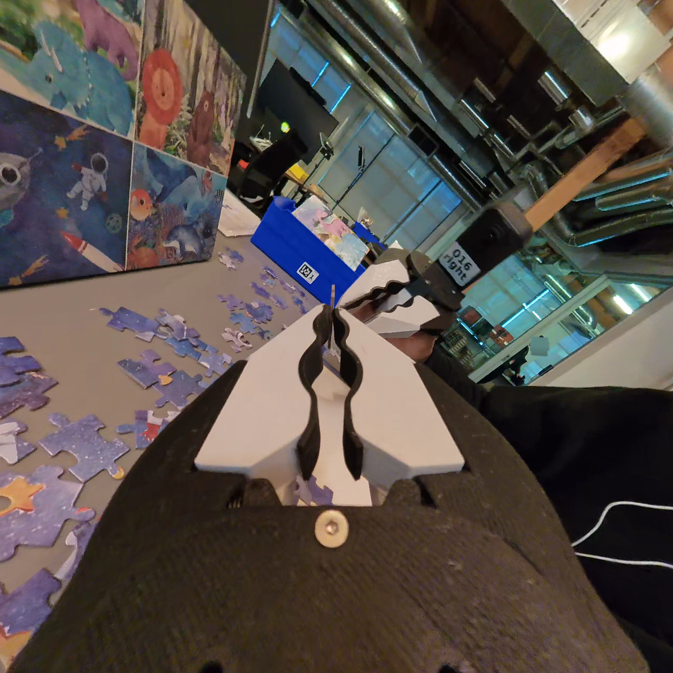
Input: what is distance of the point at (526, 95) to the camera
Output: 309.9 cm.
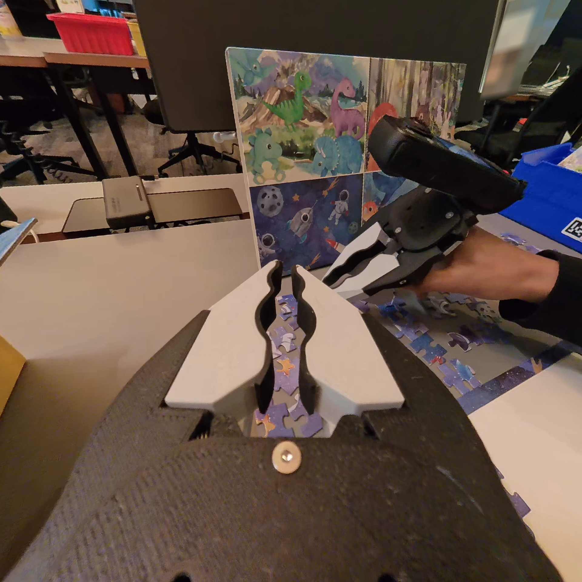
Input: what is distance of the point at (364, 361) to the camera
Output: 7.6 cm.
